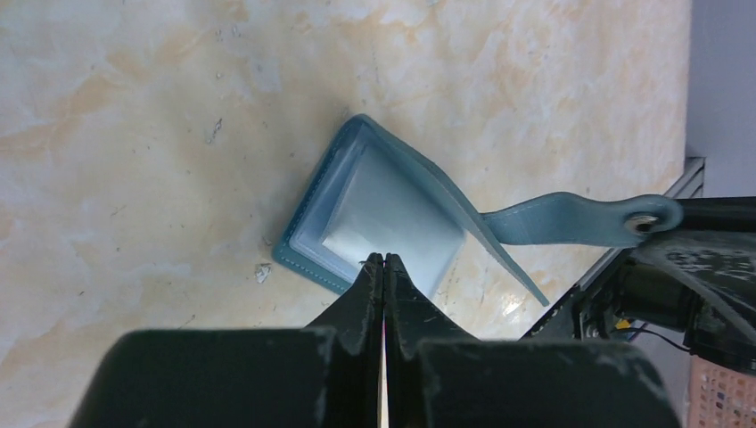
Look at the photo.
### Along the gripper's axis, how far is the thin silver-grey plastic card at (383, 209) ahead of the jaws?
4.9 cm

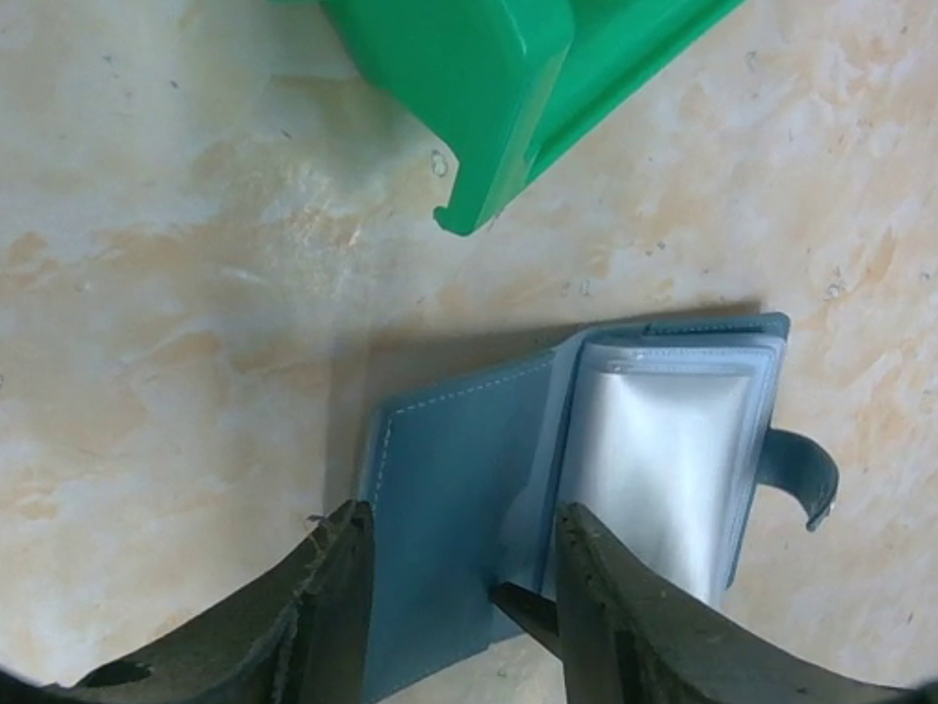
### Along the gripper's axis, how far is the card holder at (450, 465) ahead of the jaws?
4.8 cm

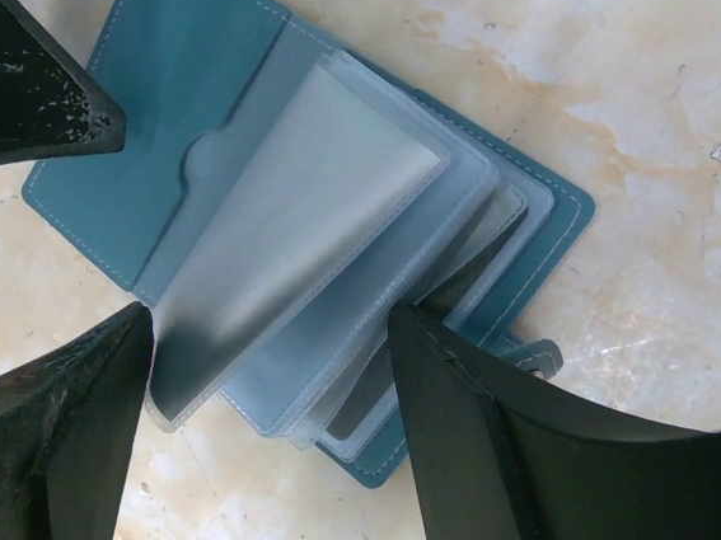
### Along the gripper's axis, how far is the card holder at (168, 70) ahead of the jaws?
7.4 cm

